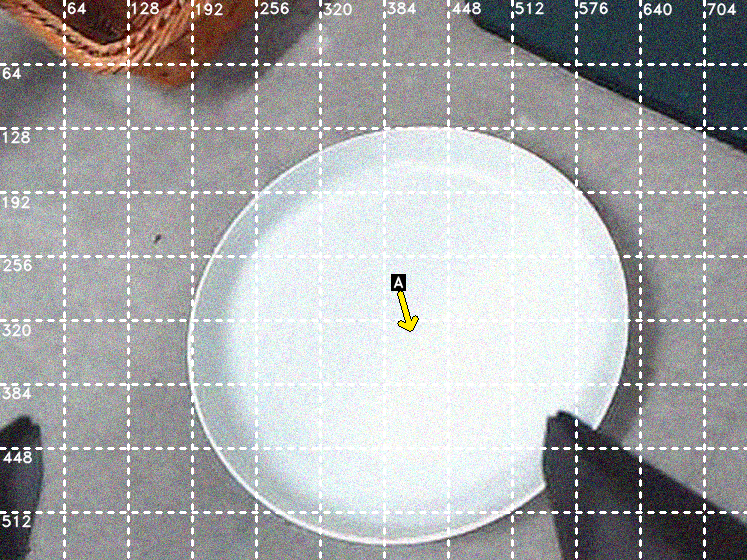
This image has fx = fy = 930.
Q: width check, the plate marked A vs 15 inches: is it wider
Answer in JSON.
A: {"result": false}
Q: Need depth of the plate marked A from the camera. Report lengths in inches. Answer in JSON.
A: {"result_in": 15.5}
